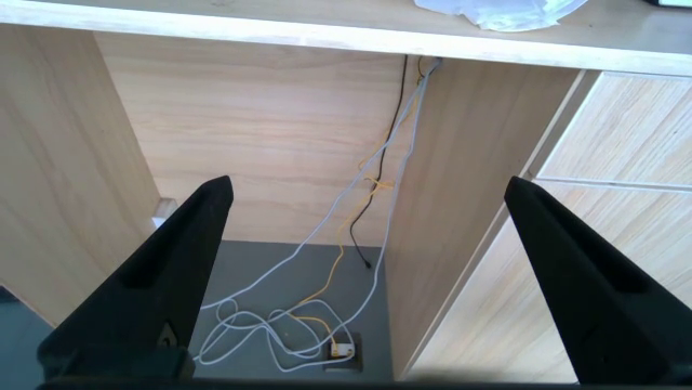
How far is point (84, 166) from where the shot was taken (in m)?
0.80

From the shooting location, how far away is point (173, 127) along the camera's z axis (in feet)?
3.24

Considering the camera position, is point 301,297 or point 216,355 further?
point 301,297

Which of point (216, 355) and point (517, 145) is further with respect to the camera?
point (216, 355)

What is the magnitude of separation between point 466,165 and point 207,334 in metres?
0.97

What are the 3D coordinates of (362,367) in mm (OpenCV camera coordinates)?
(50, 511, 1098)

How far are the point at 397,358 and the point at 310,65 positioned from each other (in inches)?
33.07

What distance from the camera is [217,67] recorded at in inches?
33.93

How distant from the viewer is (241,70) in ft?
2.84

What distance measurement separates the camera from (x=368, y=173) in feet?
3.61

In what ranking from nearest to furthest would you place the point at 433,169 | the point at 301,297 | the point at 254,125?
1. the point at 433,169
2. the point at 254,125
3. the point at 301,297

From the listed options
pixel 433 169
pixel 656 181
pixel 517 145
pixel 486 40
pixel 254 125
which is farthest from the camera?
pixel 254 125

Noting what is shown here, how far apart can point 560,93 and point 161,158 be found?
104.6 cm

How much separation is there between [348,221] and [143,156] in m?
0.68

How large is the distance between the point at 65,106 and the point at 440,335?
90.8 centimetres

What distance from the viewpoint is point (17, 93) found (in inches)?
24.66

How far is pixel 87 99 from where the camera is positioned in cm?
79.5

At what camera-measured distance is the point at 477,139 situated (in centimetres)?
58.5

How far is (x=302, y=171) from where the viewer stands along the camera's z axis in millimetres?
1102

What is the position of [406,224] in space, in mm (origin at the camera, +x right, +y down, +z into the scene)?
(169, 65, 1014)

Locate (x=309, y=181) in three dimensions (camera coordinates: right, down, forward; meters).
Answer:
(-0.116, -0.064, 1.129)

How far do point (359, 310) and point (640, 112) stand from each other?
101.9 cm

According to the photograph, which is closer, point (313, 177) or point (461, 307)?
point (461, 307)
